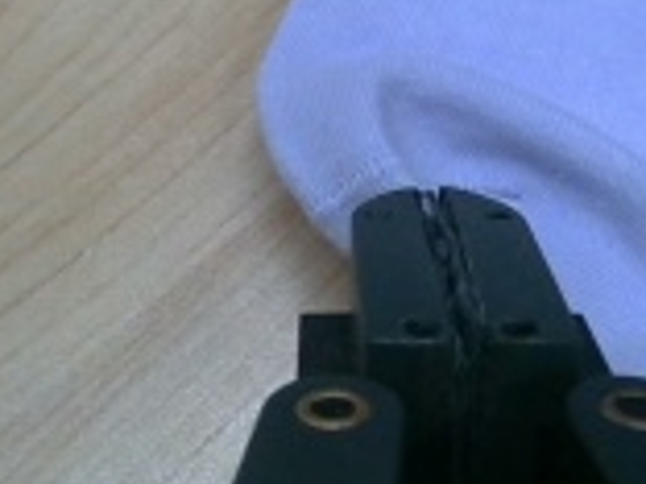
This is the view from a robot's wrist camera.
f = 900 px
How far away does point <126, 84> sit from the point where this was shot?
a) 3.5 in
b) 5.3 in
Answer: b
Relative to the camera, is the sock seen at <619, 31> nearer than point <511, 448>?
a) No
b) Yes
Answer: a
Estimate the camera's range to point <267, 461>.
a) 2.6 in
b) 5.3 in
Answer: a
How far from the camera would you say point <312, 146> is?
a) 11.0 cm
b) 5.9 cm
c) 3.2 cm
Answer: a
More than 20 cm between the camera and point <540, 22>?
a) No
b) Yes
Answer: a
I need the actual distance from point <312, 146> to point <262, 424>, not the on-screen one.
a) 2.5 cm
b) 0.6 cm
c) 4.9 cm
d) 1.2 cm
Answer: c
